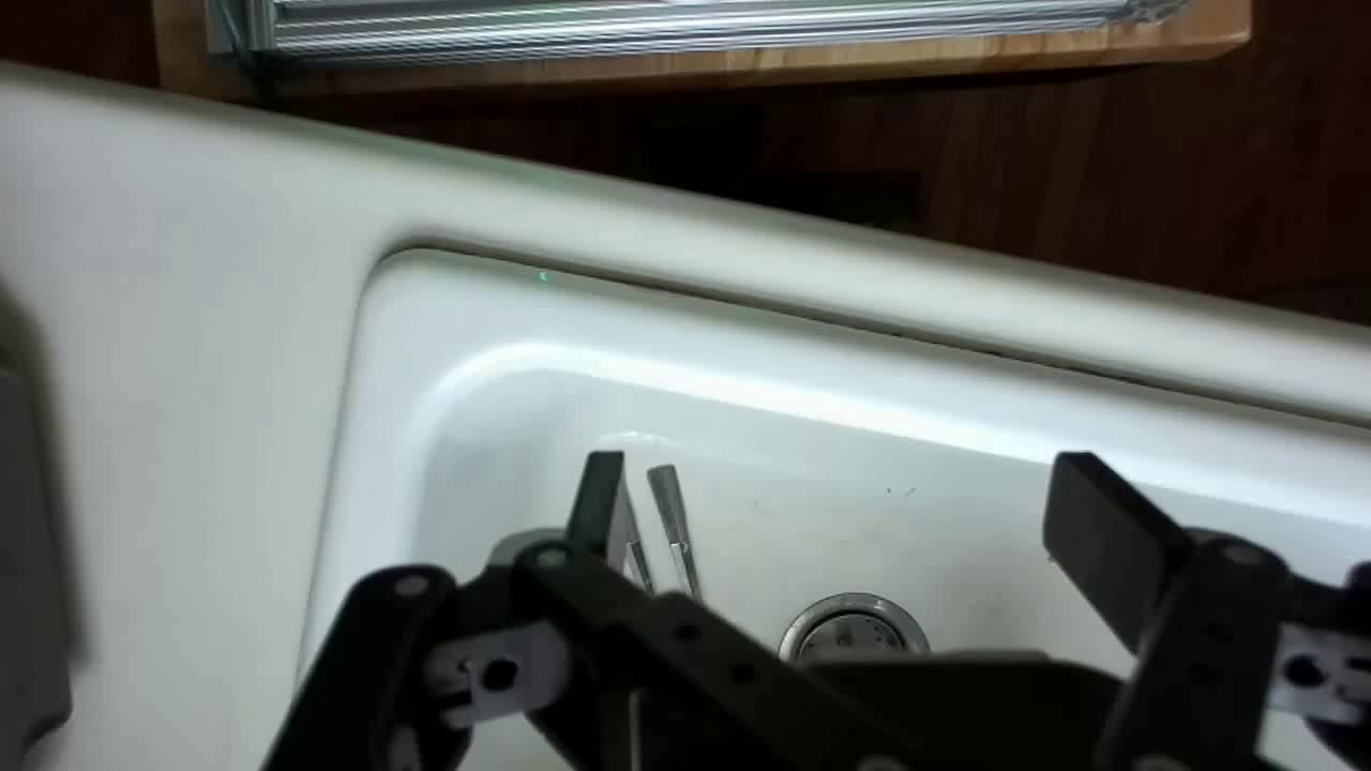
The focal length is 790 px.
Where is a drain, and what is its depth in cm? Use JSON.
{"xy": [856, 633], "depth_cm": 58.1}
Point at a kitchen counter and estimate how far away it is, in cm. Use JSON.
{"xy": [160, 321], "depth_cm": 37.9}
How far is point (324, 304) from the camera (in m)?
0.375
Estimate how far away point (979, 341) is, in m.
0.362
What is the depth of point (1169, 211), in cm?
128.3
